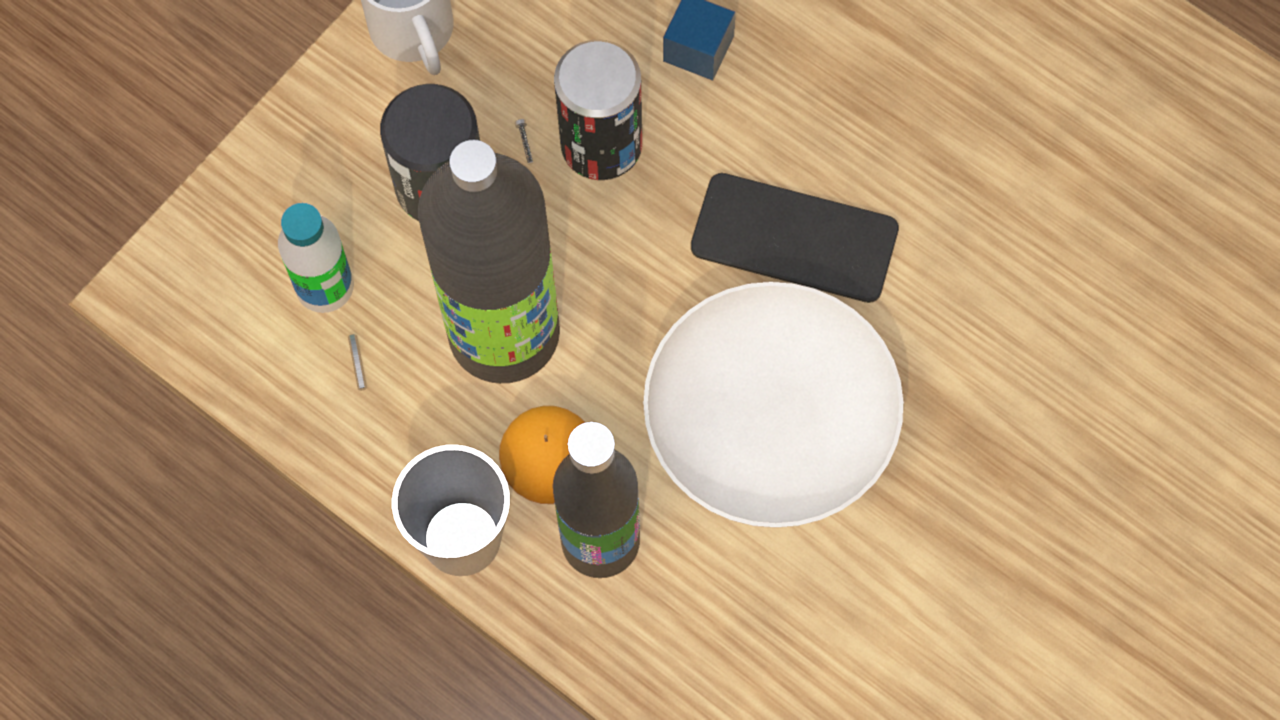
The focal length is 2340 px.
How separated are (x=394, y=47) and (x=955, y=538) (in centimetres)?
59.7

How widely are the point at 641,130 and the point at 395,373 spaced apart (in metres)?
0.272

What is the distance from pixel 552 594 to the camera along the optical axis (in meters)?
1.755

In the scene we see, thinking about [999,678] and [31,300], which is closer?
[999,678]

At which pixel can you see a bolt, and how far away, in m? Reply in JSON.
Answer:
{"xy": [521, 127], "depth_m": 1.882}

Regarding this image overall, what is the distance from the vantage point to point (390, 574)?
2.617m

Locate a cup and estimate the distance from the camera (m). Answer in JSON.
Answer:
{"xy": [452, 508], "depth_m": 1.775}

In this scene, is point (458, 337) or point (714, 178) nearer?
point (458, 337)

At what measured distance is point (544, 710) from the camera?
2.562 meters

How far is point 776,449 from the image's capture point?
1.788 metres

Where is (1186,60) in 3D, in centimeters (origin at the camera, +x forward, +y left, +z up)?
(190.4, -44.5, 24.4)

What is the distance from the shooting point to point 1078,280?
1.838m

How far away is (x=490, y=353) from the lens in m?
1.751

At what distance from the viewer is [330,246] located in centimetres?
175.1

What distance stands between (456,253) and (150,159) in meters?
1.304

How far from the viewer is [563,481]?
5.304 feet

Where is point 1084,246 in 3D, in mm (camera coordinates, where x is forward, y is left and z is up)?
(1848, -351, 90)

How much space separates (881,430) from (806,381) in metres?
0.076

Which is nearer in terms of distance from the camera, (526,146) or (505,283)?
(505,283)
